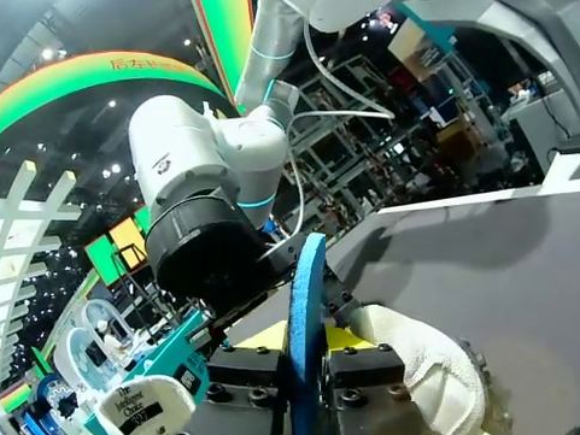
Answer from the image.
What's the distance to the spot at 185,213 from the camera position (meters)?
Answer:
Maybe 0.140 meters.
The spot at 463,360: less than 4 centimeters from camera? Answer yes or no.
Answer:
No
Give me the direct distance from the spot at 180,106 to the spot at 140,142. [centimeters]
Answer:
~6.9 centimeters
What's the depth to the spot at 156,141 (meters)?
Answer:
Roughly 0.227 meters from the viewpoint.
